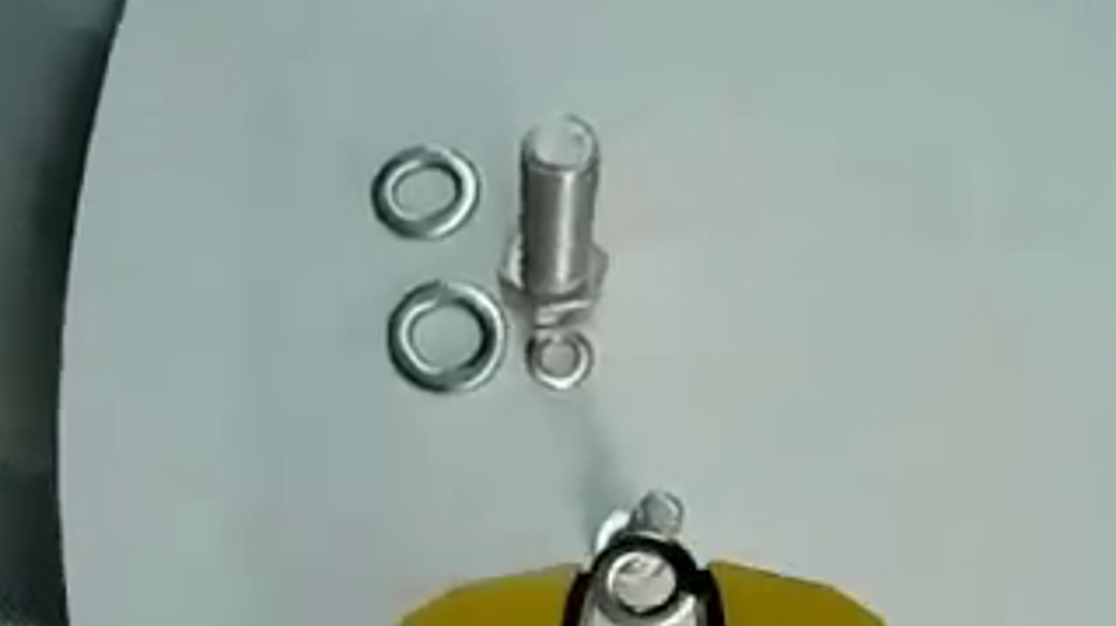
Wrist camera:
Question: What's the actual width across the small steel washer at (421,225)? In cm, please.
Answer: 3.6

